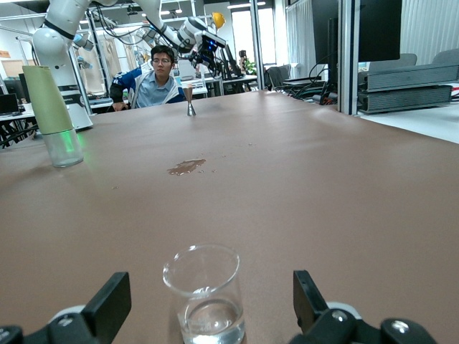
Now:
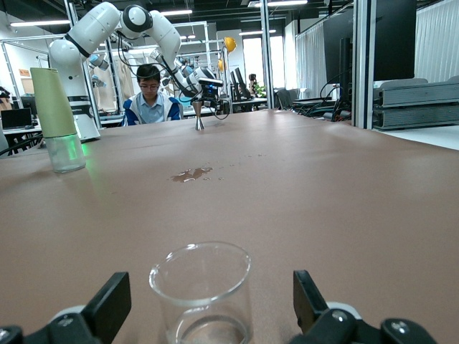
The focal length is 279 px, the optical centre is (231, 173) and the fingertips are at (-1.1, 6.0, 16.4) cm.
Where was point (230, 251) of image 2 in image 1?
[225, 251]
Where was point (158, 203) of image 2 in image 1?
[157, 197]
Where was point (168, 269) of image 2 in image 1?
[176, 267]
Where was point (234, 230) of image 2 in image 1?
[228, 223]
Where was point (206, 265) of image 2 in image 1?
[206, 262]
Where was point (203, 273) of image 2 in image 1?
[204, 269]
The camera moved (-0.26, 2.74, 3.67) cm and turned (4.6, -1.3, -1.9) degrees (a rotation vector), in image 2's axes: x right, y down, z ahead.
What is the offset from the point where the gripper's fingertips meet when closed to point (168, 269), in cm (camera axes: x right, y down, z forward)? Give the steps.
Match in image 1: (176, 267)
Lens distortion: small
Without the rotation = (176, 267) rotated by (-4.6, 1.3, 1.9) degrees = (177, 290)
Disparity in y = 290 - 269 = 21 px
Pixels from centre = 290 - 173 = 117 px
Depth = (focal length * move down - pixels from centre * move ahead) / disparity = (279 * 2.74 - 117 * 3.67) / 21 = (764.46 - 429.39) / 21 = 335.07 / 21 = 16.0 cm
Right of the camera = (x - centre x) * depth / focal length = (168 - 231) * 16.0 / 279 = -3.6 cm
Down from the camera = (y - centre y) * depth / focal length = (269 - 173) * 16.0 / 279 = 5.5 cm
Offset = (right, down, depth) - fingertips = (-3.6, 5.5, 16.0) - (-1.1, 6.0, 16.4) = (-2.5, -0.5, -0.4) cm
Between the fingers? maybe
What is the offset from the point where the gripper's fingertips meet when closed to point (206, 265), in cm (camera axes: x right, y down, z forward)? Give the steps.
Match in image 1: (206, 262)
Lens distortion: small
Without the rotation = (206, 262) rotated by (-4.6, 1.3, 1.9) degrees = (208, 286)
Disparity in y = 286 - 265 = 21 px
Pixels from centre = 286 - 173 = 113 px
Depth = (focal length * move down - pixels from centre * move ahead) / disparity = (279 * 2.74 - 113 * 3.67) / 21 = (764.46 - 414.71) / 21 = 349.75 / 21 = 16.7 cm
Right of the camera = (x - centre x) * depth / focal length = (206 - 231) * 16.7 / 279 = -1.5 cm
Down from the camera = (y - centre y) * depth / focal length = (265 - 173) * 16.7 / 279 = 5.5 cm
Offset = (right, down, depth) - fingertips = (-1.5, 5.5, 16.7) - (-1.1, 6.0, 16.4) = (-0.4, -0.5, 0.3) cm
Between the fingers? yes
